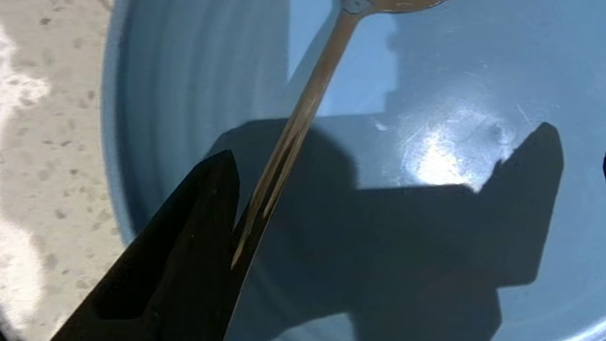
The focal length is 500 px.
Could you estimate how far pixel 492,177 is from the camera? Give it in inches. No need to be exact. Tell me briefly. Pixel 492,177 sits about 5 in away.
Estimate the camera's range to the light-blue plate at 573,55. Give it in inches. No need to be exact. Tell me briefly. Maybe 5 in.
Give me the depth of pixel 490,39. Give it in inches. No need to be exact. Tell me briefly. 5 in or so.
